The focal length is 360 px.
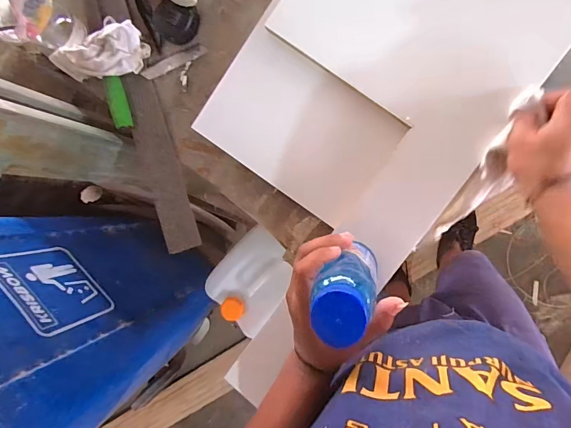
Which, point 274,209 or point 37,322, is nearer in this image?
point 274,209

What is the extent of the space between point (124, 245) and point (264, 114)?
0.75m

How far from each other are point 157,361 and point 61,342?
1.521 ft

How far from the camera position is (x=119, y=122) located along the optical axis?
54.1cm

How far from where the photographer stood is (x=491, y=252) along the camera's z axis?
45.92 inches

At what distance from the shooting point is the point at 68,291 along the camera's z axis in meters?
0.81

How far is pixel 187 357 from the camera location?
1.42 meters

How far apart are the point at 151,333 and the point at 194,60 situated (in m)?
0.75

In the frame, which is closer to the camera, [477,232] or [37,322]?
[37,322]

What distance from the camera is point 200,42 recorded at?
53.7 centimetres

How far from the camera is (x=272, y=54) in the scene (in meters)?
0.48

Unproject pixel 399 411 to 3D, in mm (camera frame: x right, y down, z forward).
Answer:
(88, 151, 284)

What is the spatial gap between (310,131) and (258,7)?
21.2 centimetres

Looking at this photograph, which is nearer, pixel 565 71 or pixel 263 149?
pixel 263 149

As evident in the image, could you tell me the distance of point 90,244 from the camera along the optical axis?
0.99 meters

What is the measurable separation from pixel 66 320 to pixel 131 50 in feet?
1.73

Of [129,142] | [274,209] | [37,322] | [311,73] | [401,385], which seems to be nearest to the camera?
[401,385]

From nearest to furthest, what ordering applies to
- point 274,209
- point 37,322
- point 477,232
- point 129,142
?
point 274,209 → point 129,142 → point 37,322 → point 477,232

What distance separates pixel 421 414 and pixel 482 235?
3.414 feet

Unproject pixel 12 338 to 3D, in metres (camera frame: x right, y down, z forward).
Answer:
(-0.439, 0.200, 0.625)

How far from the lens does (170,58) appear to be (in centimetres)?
54.7

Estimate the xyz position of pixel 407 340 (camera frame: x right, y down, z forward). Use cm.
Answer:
(12.8, 13.1, 38.0)

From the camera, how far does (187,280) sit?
3.801ft
